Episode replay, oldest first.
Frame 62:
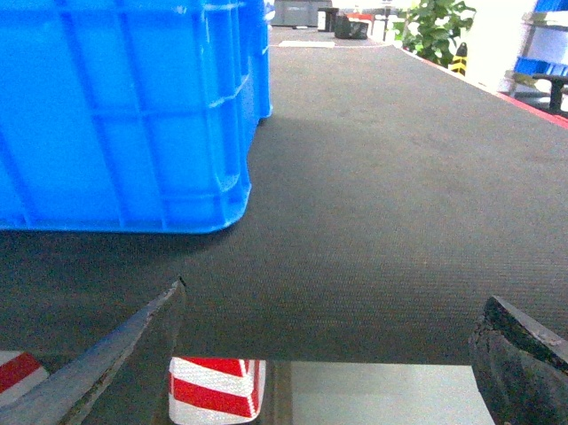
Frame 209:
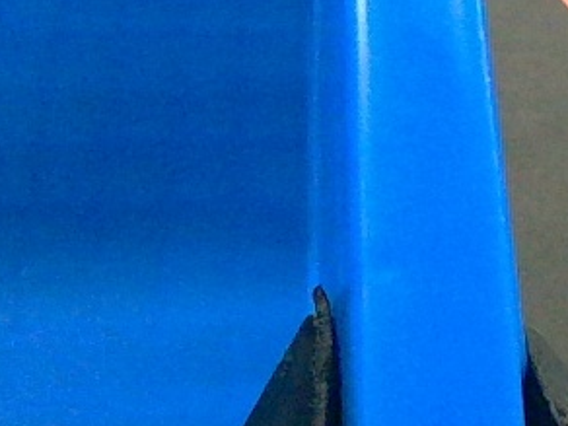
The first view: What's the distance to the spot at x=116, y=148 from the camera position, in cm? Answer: 20.7 centimetres
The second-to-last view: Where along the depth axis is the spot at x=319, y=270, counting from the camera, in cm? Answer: 22.8 centimetres
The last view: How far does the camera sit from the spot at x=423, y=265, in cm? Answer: 7.4 centimetres
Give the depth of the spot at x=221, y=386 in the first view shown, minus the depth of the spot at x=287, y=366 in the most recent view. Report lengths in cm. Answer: 67.9 centimetres
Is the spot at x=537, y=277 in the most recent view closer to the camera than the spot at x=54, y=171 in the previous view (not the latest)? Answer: No
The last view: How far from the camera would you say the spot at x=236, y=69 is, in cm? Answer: 24.9 centimetres
